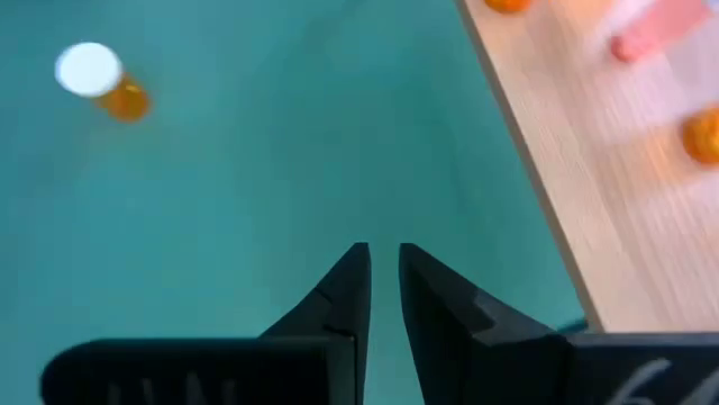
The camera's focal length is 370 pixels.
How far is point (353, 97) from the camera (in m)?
0.37
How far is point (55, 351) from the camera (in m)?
0.31
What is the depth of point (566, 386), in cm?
3.6
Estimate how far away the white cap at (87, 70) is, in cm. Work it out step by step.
Actual span ≈ 5.0 cm
Edges: (55, 70), (121, 70)
Apparent span = 121 - 55 = 66 px
Depth = focal length × actual span / apparent span = 370 × 5.0 / 66 = 28.0 cm
